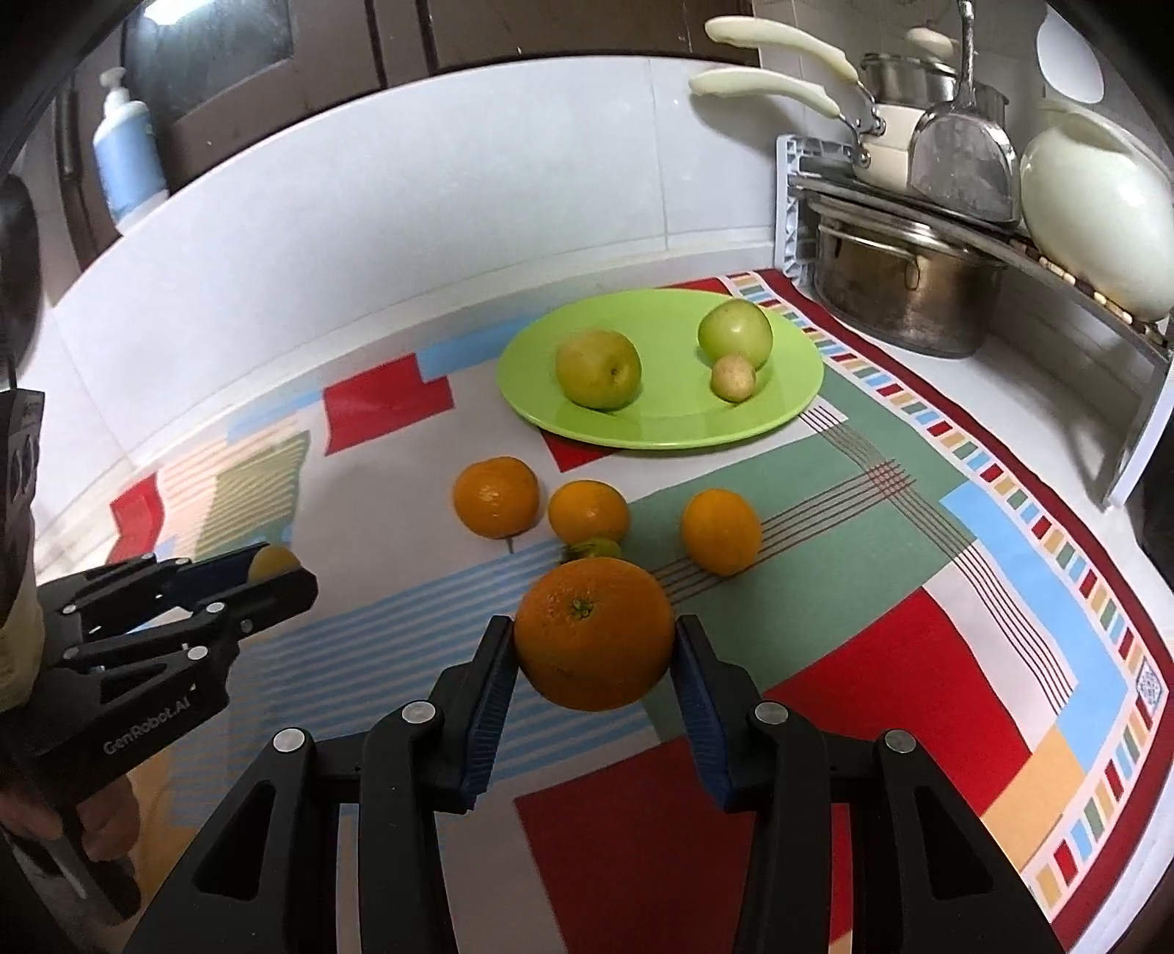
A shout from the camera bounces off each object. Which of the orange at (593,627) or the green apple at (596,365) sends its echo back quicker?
The orange
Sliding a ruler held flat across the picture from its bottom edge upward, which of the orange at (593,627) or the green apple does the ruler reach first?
The orange
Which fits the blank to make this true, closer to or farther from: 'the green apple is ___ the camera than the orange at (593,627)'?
Farther from
